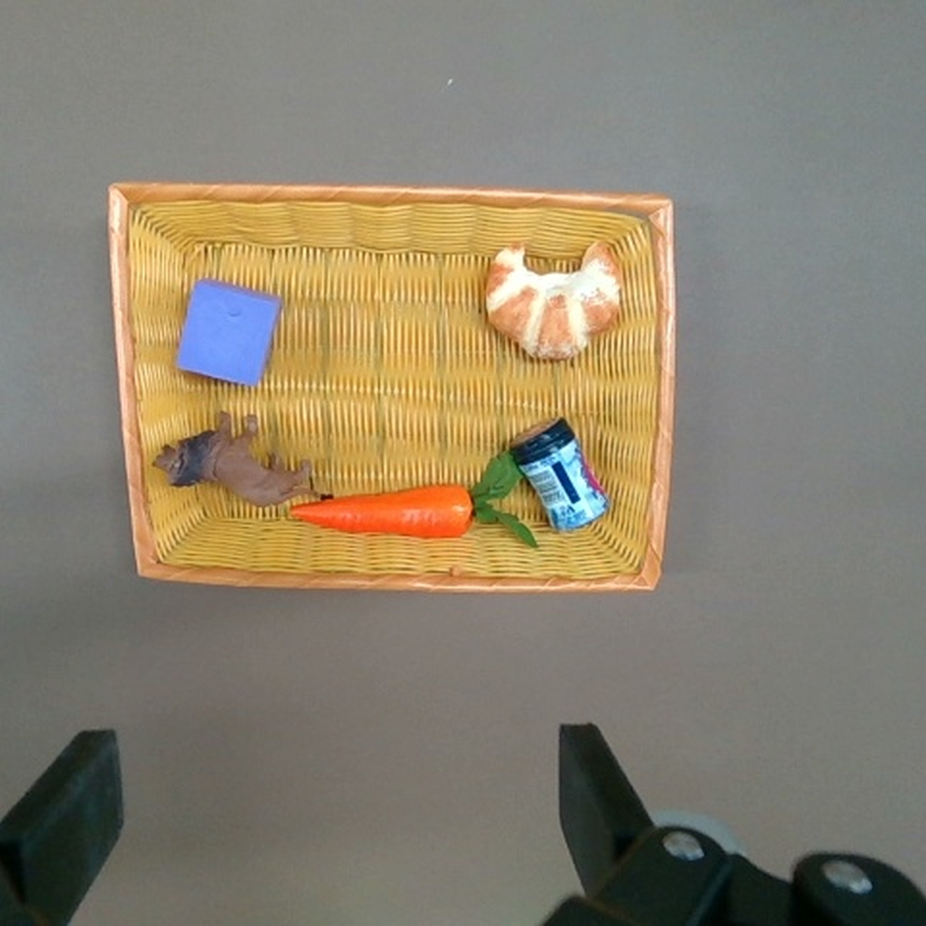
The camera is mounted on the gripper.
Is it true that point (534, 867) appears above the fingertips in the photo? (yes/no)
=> No.
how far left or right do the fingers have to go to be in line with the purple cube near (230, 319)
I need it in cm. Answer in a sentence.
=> Seen from the wrist camera, the purple cube near (230, 319) is offset from the fingertips by 9.9 cm to the left.
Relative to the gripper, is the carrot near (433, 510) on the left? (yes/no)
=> no
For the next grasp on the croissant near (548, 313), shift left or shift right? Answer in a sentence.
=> With respect to the fingers, the croissant near (548, 313) is located on the right.
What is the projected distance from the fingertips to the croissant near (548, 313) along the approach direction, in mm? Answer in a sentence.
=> The croissant near (548, 313) lies ahead of the gripper tips, along the gripper axis, by 393 mm.
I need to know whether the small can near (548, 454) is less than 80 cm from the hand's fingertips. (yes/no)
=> yes
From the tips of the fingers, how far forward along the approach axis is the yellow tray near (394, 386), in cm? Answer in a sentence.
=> The approach-axis offset between the TCP and the yellow tray near (394, 386) is 44.3 cm.
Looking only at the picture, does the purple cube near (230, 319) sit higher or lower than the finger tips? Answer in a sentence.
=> The purple cube near (230, 319) is higher in the picture.
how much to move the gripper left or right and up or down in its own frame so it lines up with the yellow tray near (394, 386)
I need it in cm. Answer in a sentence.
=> To center the yellow tray near (394, 386) on the tool axis, the gripper moves 1.7 cm to the right and 7.2 cm up.
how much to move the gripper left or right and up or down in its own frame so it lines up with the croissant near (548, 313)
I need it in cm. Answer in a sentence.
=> In the gripper's own frame, pointing the fingers straight at the croissant near (548, 313) calls for a shift of 12.8 cm to the right and 12.6 cm up.
